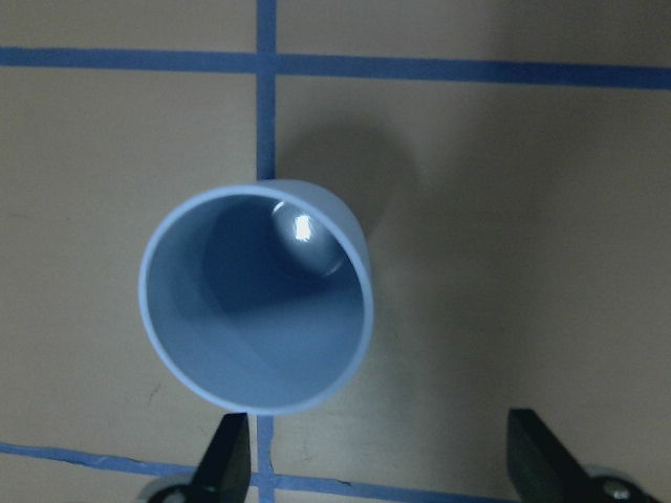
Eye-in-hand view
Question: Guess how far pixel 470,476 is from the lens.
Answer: Pixel 470,476 sits about 30.3cm away.

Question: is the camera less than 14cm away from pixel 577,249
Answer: no

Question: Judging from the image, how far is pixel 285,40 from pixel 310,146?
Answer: The distance is about 5.4cm.

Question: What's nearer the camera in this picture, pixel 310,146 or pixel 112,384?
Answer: Pixel 310,146 is in front.

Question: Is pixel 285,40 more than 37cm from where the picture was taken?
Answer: no

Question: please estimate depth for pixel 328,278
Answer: The depth is 27.7cm.

